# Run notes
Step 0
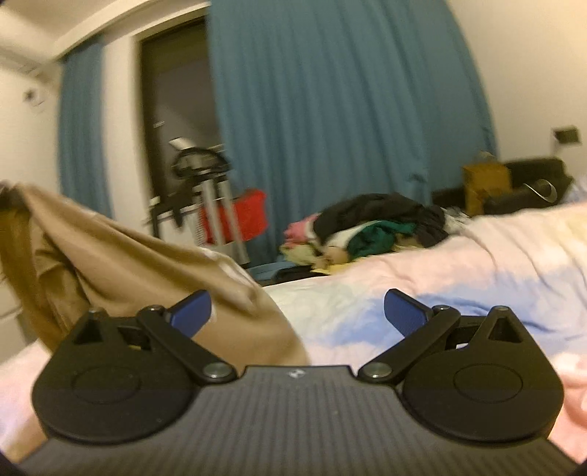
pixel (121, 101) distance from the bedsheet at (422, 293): 2.01 metres
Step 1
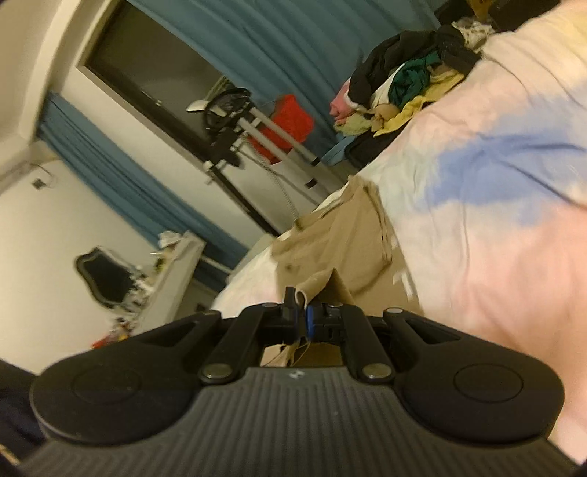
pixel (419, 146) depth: 0.45 metres
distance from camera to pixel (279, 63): 1.26 metres
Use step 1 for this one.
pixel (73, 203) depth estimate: 1.46 metres
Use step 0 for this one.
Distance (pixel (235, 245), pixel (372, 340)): 0.94 metres
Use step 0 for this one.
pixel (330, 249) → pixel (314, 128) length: 0.72 metres
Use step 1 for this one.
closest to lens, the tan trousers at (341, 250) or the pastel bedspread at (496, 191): The pastel bedspread
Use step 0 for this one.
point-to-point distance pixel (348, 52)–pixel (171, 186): 1.41 metres
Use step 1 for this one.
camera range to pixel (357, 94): 1.01 metres
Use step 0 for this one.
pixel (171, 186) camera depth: 1.67 metres
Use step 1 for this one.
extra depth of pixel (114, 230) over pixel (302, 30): 0.52 metres
